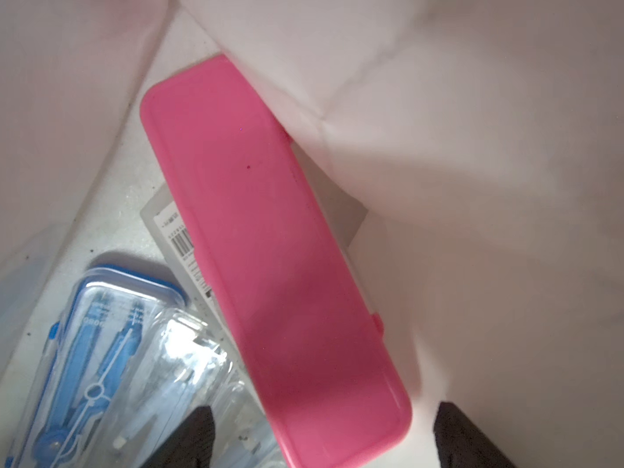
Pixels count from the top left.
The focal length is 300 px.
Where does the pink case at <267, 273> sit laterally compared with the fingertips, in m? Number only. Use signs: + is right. -0.016
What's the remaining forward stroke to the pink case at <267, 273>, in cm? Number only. 2.4
